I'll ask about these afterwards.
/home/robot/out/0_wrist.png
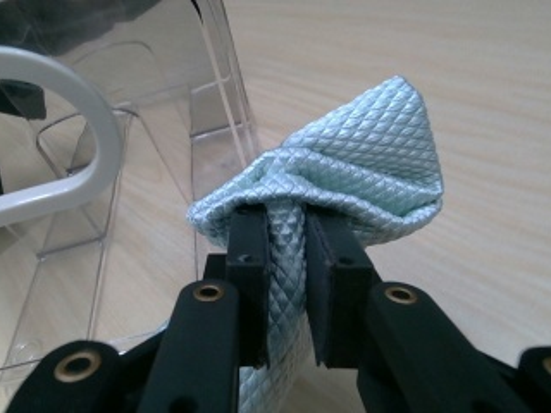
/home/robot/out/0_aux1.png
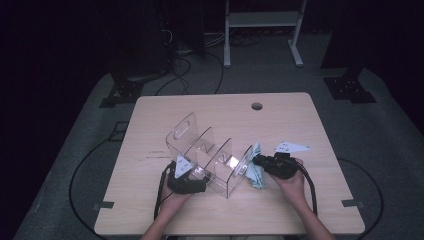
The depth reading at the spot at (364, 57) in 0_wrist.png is 0.324 meters.
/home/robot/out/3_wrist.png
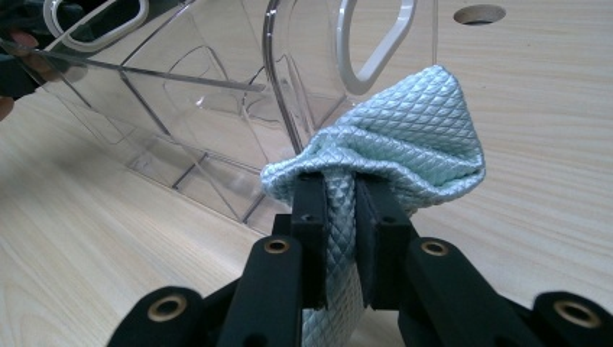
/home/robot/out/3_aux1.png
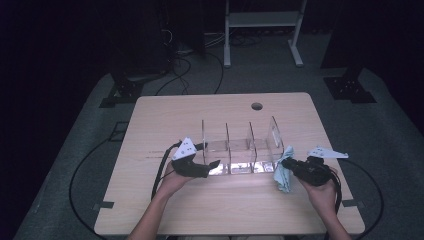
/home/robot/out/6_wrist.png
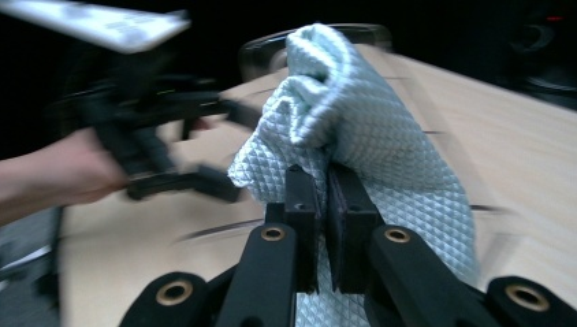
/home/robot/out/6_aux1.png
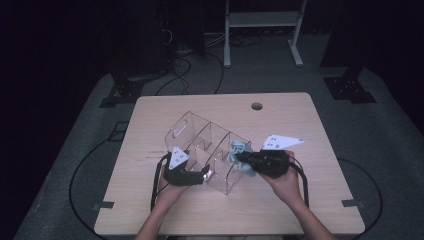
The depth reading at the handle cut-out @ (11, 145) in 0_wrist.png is 0.322 meters.
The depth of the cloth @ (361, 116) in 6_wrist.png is 0.084 meters.
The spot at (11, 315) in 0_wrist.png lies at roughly 0.190 meters from the camera.
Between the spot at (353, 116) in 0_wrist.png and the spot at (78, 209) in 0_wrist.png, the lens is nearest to the spot at (353, 116) in 0_wrist.png.
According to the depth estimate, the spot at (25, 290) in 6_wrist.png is 1.040 meters from the camera.
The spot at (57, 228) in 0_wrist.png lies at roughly 0.234 meters from the camera.
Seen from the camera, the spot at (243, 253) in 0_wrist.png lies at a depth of 0.075 meters.
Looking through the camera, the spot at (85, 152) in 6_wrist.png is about 0.219 meters away.
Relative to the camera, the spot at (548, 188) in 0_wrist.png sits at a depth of 0.195 meters.
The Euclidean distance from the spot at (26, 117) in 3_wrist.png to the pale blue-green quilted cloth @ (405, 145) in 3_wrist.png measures 0.528 meters.
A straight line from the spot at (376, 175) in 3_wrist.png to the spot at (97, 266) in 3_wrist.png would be 0.221 meters long.
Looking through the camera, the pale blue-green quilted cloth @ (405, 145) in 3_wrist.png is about 0.095 meters away.
